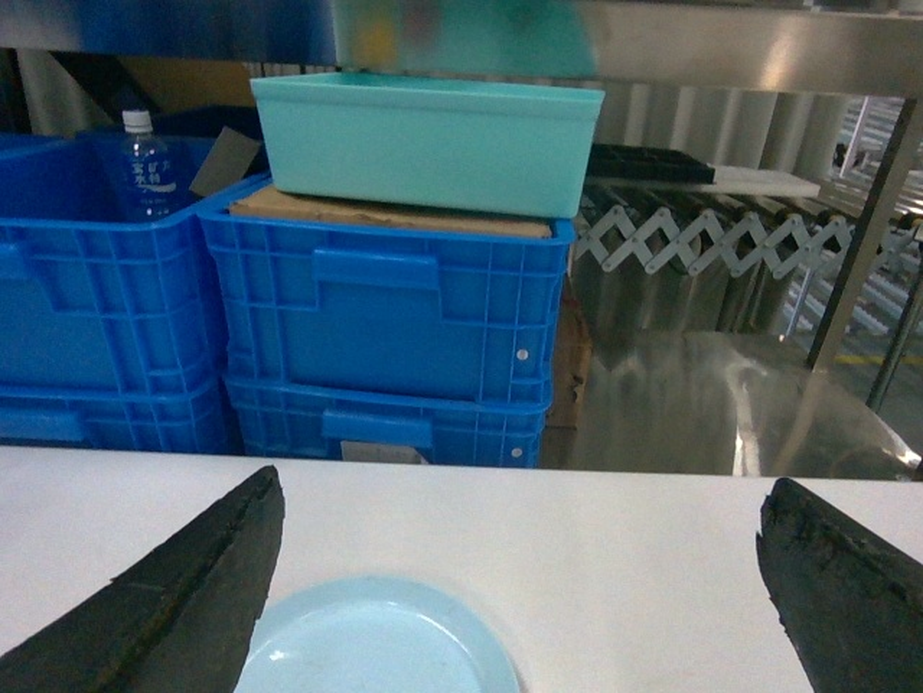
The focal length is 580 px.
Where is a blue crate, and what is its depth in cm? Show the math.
Location: (286, 419)
Endpoints: (238, 416), (540, 439)
Apparent size = sqrt((540 - 238)**2 + (439 - 416)**2) = 303 px
Real size ~ 29.8 cm
Distance = focal length * real size / apparent size = 580 * 29.8 / 303 = 57.0 cm
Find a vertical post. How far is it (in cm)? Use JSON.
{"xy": [899, 158], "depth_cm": 109.5}
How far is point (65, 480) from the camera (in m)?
0.489
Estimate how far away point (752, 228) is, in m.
1.399
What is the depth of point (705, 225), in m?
1.378
